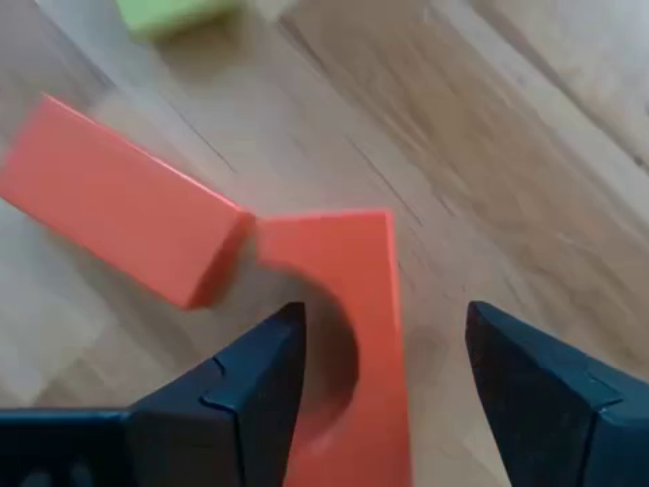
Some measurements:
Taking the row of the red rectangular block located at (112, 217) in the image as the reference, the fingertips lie below it.
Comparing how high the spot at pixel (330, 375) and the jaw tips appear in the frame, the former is lower.
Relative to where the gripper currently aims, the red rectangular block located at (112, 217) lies 6.9 cm to the left and 2.5 cm up.
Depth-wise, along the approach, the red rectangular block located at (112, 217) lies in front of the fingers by 0.7 cm.
